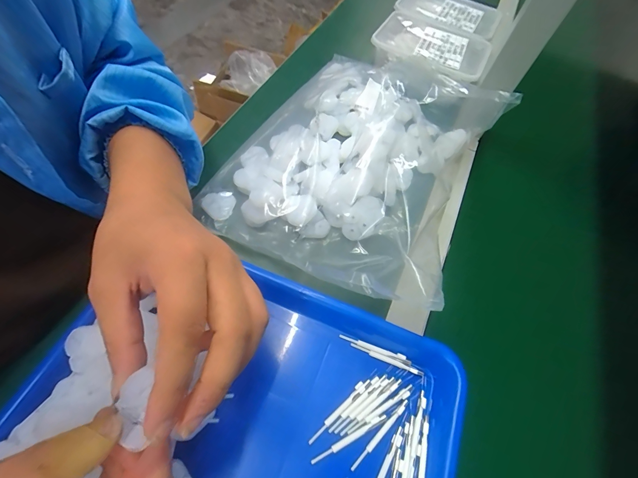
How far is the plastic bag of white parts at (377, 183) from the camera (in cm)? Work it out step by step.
Edges: (195, 204), (443, 297)
Real size ≈ 32.9 cm
Size in pixels = √((443 - 195)² + (297 - 204)²) = 265 px
Focal length ≈ 300 px
Depth = focal length · real size / size in pixels = 300 · 32.9 / 265 = 37.2 cm
